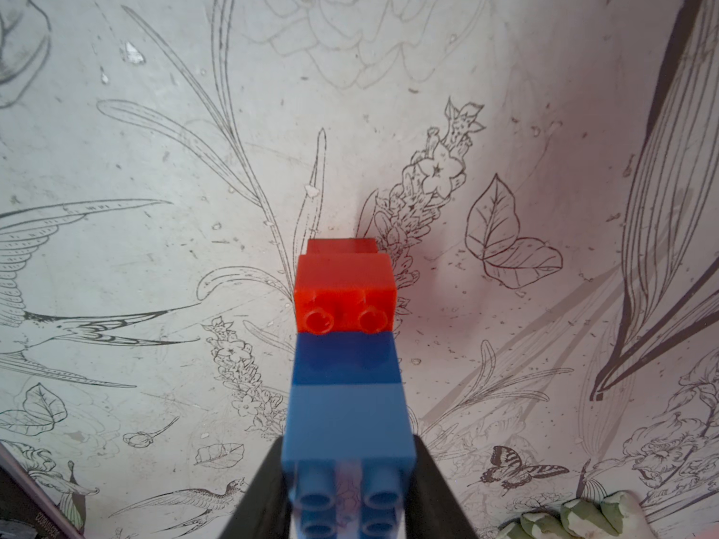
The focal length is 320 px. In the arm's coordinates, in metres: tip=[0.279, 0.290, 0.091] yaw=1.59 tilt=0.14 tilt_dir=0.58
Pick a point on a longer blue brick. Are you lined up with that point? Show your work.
Longer blue brick: at (347, 418)
Going straight down, the gripper lands at: (348, 456)
Error right in the image ~ -0.001 m
Error up in the image ~ 0.018 m
Image right, in the arm's axes = (cos(yaw), sin(yaw)) = (cos(1.59), sin(1.59)) = (-0.019, 1.000)
Image up, in the arm's axes = (-sin(yaw), cos(yaw)) = (-1.000, -0.019)
Move = error right * image right + error up * image up = -0.001 * (-0.019, 1.000) + 0.018 * (-1.000, -0.019) = (-0.018, -0.001) m
New position = tip + move = (0.279, 0.290) + (-0.018, -0.001) = (0.261, 0.289) m
Length of the move = sqrt((-0.018)**2 + (-0.001)**2) = 0.018 m
Lined up (within 0.02 m)? 0.018 < 0.02, so yes
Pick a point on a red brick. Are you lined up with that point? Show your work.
Red brick: at (345, 289)
Going straight down, the gripper lands at: (348, 456)
Error right in the image ~ 0.001 m
Error up in the image ~ 0.035 m
Image right, in the arm's axes = (cos(yaw), sin(yaw)) = (cos(1.59), sin(1.59)) = (-0.019, 1.000)
Image up, in the arm's axes = (-sin(yaw), cos(yaw)) = (-1.000, -0.019)
Move = error right * image right + error up * image up = 0.001 * (-0.019, 1.000) + 0.035 * (-1.000, -0.019) = (-0.035, 0.000) m
New position = tip + move = (0.279, 0.290) + (-0.035, 0.000) = (0.244, 0.290) m
Length of the move = sqrt((-0.035)**2 + 0.000**2) = 0.035 m
Lined up (within 0.02 m)? 0.035 >= 0.02, so no
